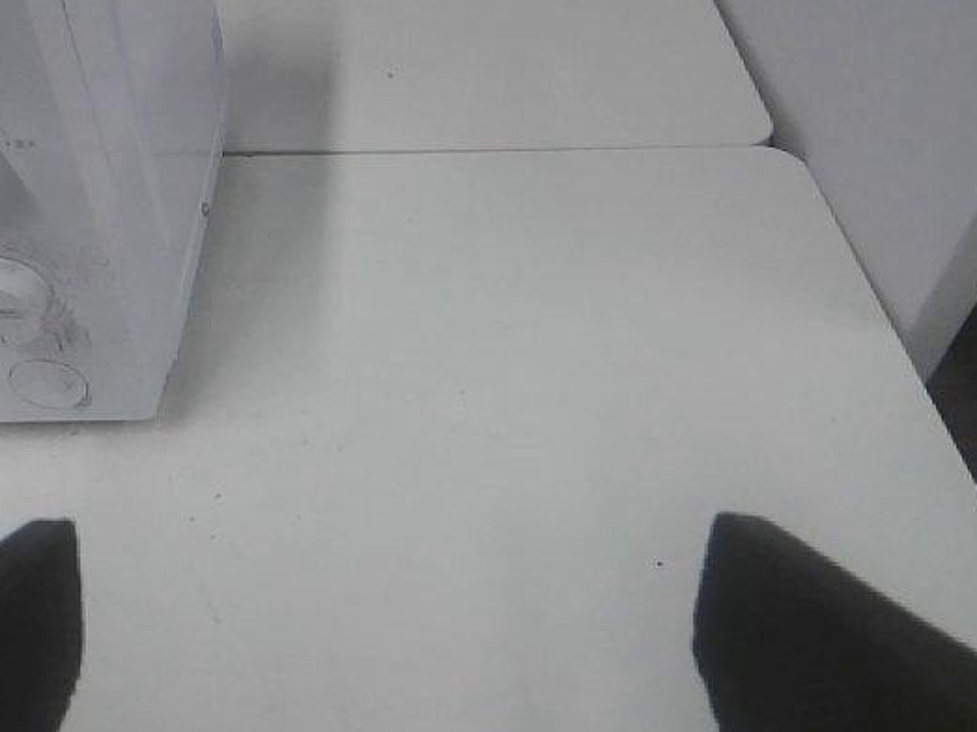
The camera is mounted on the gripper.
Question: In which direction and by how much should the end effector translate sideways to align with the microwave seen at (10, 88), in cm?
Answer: About 12.9 centimeters left, I think.

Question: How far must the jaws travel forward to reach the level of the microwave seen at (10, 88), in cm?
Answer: Still 24.2 centimeters.

